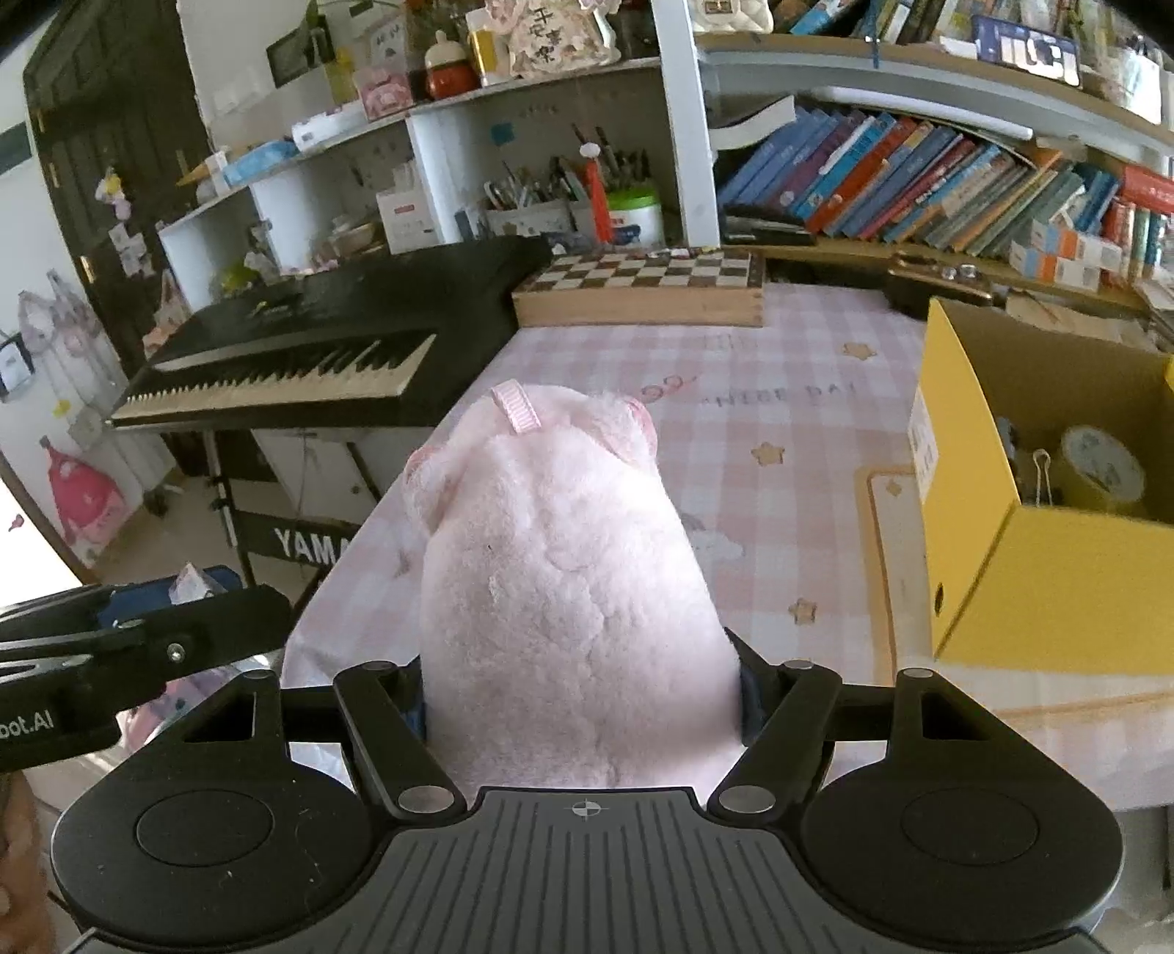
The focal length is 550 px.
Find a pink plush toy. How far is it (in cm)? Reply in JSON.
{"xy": [566, 573], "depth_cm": 8.4}
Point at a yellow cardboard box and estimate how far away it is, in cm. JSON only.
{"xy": [1050, 580], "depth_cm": 18.1}
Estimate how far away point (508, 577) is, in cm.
8.4
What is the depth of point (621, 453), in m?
0.093
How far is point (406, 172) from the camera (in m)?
0.786
